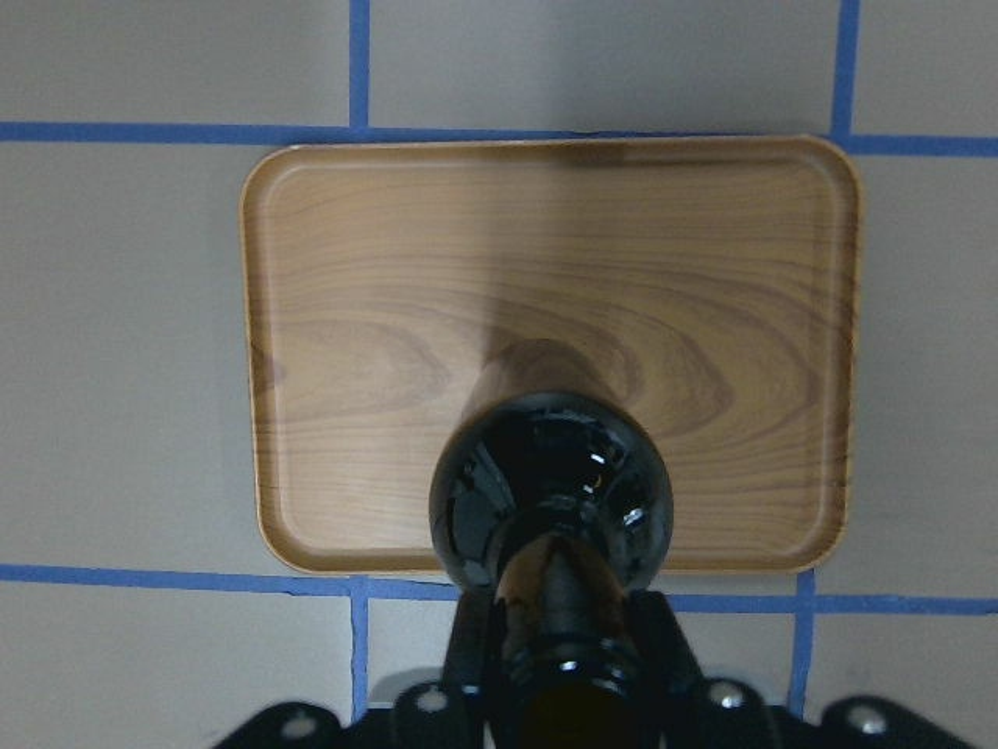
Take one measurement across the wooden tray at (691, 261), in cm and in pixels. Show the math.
Actual span ~ 31.4 cm
Edges: (252, 356), (852, 353)
Span in the image = sqrt((852 - 252)**2 + (356 - 353)**2) = 600 px
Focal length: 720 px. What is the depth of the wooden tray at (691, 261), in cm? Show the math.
Depth = focal length * actual span / span in the image = 720 * 31.4 / 600 = 37.7 cm
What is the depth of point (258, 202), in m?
0.371
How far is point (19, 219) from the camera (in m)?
0.381
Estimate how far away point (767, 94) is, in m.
0.361
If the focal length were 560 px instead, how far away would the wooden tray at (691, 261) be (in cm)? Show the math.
Depth = focal length * actual span / span in the image = 560 * 31.4 / 600 = 29.3 cm
